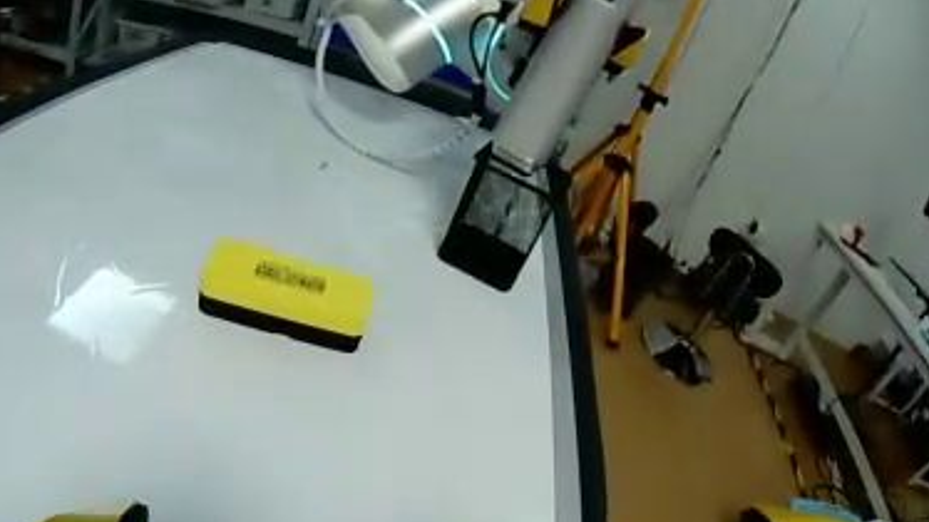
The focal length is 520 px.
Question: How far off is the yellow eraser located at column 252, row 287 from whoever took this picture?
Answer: 12.1 inches

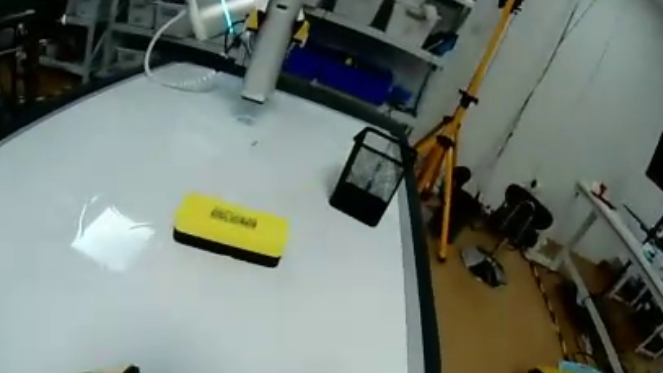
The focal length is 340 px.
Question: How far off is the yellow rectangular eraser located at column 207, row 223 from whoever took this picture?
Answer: 12.1 inches

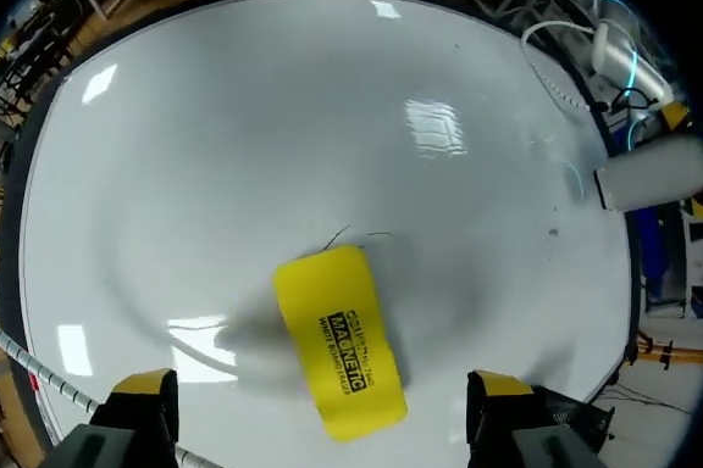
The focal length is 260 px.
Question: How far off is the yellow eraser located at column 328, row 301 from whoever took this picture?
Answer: 5.0 inches

